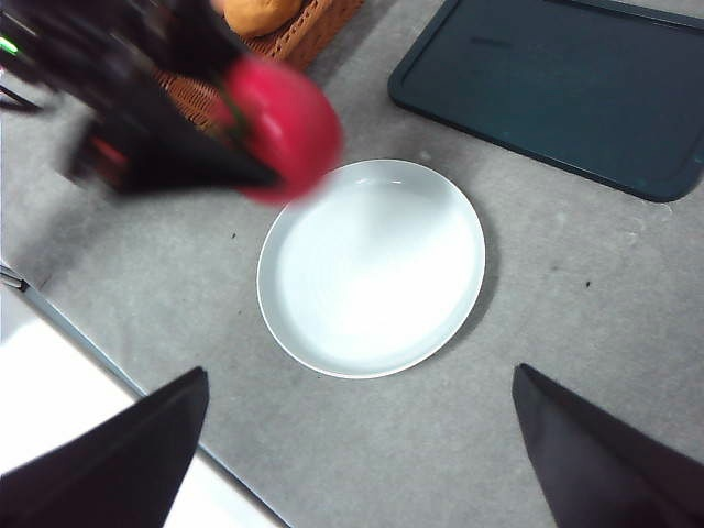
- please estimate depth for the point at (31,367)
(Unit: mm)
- ~470 mm
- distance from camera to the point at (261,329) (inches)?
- ~16.4 in
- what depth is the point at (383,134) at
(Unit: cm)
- ~45.7 cm
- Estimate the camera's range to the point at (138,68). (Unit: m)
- ~0.218 m
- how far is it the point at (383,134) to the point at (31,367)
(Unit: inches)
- ~15.6 in
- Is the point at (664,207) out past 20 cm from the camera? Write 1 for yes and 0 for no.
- 1
